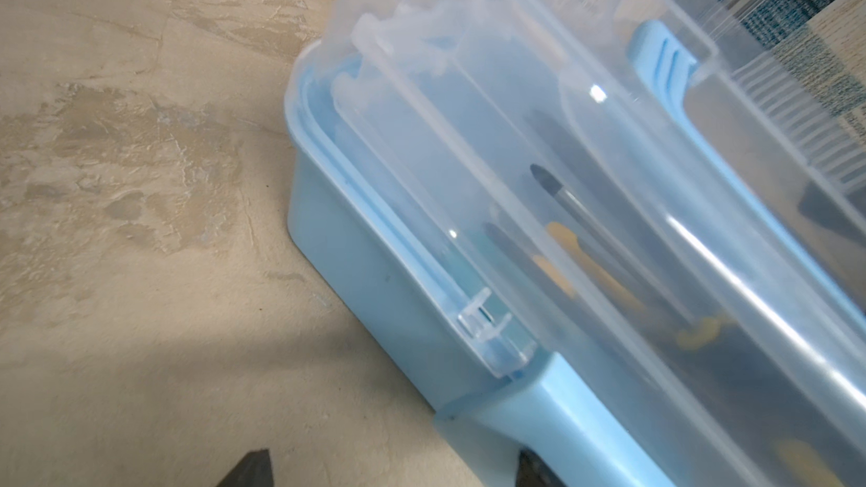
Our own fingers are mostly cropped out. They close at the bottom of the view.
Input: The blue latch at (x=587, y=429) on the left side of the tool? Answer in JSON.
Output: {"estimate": false}
